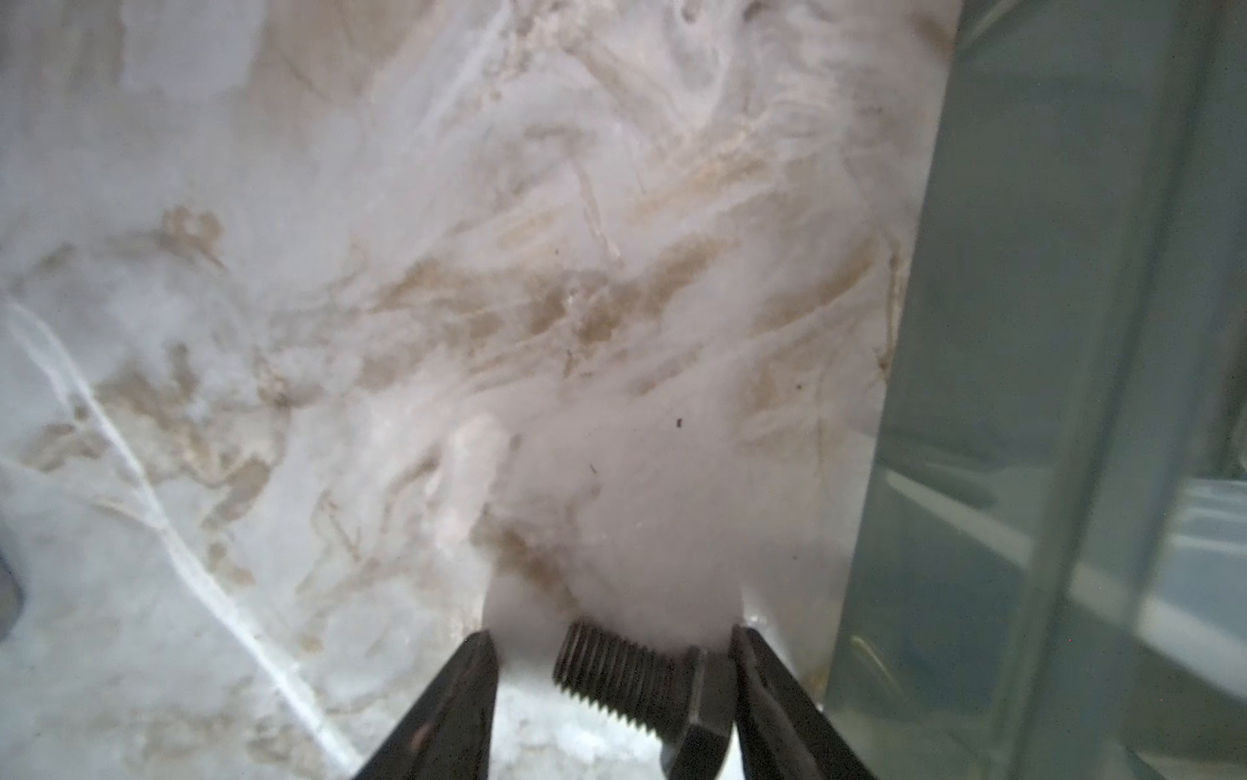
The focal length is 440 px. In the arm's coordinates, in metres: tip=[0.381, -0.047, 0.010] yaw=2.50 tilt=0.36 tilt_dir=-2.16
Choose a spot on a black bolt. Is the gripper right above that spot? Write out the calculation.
Black bolt: pixel (634, 681)
Spot straight below the gripper: (612, 664)
Error right in the image ≈ 0.005 m
Error up in the image ≈ 0.002 m
Image right, in the arm's axes = (cos(yaw), sin(yaw)) = (cos(2.50), sin(2.50)) = (-0.801, 0.598)
Image up, in the arm's axes = (-sin(yaw), cos(yaw)) = (-0.598, -0.801)
Move = error right × image right + error up × image up = 0.005 × (-0.801, 0.598) + 0.002 × (-0.598, -0.801) = (-0.005, 0.001) m
New position = tip + move = (0.381, -0.047) + (-0.005, 0.001) = (0.376, -0.046) m
Length of the move = √((-0.005)² + 0.001²) = 0.005 m
Lined up (within 0.02 m)? 0.005 < 0.02, so yes
